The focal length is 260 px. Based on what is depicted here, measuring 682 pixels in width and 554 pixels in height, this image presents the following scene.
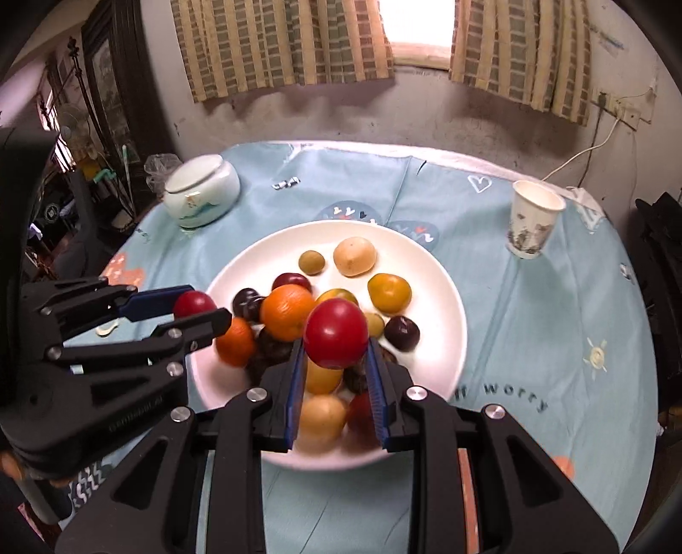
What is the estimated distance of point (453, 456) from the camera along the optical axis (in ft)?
0.159

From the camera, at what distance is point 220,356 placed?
20.8 centimetres

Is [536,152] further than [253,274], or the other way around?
[536,152]

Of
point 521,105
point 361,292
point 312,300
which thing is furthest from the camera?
point 521,105

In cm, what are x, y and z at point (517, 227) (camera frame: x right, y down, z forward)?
(21.7, -6.2, 25.9)

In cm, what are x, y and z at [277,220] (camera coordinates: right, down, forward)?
(-8.6, -8.2, 36.1)

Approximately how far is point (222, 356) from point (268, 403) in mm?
158

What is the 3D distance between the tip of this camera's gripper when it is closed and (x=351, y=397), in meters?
0.088

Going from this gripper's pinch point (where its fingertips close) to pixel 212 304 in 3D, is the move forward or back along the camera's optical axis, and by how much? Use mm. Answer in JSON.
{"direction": "forward", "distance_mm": 20}

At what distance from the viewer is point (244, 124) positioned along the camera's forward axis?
100.6cm

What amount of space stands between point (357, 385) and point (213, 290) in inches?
6.99

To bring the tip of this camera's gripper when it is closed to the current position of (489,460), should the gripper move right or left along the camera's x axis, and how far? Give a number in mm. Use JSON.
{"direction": "right", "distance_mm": 38}

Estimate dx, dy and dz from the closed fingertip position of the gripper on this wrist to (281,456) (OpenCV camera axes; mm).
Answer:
(-42, 93, 27)

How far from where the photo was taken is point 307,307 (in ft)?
0.647

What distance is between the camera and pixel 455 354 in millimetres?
191

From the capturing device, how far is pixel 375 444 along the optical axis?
0.516ft

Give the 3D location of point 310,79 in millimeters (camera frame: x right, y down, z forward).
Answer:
(-84, -606, 625)

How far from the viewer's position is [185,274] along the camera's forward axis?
1.036 ft

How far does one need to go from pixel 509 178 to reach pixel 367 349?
437 mm

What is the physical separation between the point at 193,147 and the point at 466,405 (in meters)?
1.608

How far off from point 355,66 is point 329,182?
1.739ft

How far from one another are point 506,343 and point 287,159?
0.483 m

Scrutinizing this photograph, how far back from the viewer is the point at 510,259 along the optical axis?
273 mm

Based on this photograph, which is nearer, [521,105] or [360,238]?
[360,238]

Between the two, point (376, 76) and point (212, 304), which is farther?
point (376, 76)

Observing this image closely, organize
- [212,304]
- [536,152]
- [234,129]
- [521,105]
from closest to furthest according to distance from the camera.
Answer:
1. [212,304]
2. [521,105]
3. [536,152]
4. [234,129]

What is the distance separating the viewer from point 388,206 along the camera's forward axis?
351 millimetres
